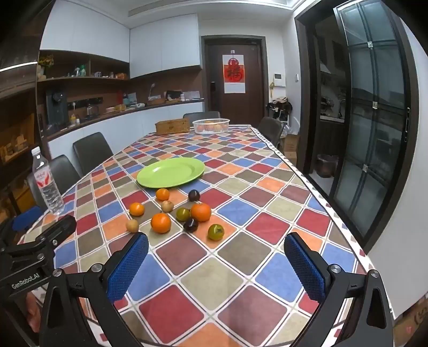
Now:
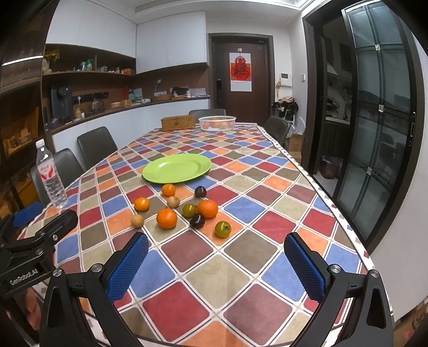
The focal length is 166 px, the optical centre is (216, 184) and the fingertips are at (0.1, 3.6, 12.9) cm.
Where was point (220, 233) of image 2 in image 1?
[213, 236]
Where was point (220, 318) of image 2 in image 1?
[215, 320]
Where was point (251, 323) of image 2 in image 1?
[245, 324]
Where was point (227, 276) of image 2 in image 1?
[221, 278]
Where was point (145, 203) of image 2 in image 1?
[139, 208]
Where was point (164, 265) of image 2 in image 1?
[159, 268]
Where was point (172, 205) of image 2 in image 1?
[166, 209]
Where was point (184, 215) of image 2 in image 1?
[178, 219]
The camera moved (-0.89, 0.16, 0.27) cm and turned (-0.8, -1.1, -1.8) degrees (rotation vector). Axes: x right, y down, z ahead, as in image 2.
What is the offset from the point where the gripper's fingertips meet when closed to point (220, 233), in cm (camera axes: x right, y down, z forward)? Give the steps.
Same point in image 1: (213, 236)
Lens distortion: small
Corrected for the turn = (213, 236) rotated by (0.8, 1.1, 1.8) degrees = (215, 233)
Shift in x = 215 - 220 = -5 px, too small to triangulate
Estimated depth ≈ 26.6 cm
Right of the camera ≈ 0.7 cm
Down from the camera ≈ 8.3 cm
Offset = (right, down, depth) - fingertips = (0.7, 8.3, 26.6) - (0.1, 3.6, 12.9) = (0.6, 4.7, 13.7) cm
If I closed now, would that point be between the fingertips? no
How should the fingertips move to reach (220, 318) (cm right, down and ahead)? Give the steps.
Same point in image 1: (215, 320)
Lens distortion: too large to triangulate
Estimated depth ≈ 15.2 cm
Right of the camera ≈ 0.5 cm
Down from the camera ≈ 16.4 cm
Offset = (right, down, depth) - fingertips = (0.5, 16.4, 15.2) - (0.1, 3.6, 12.9) = (0.4, 12.8, 2.3) cm
If I closed now, would that point be between the fingertips? no
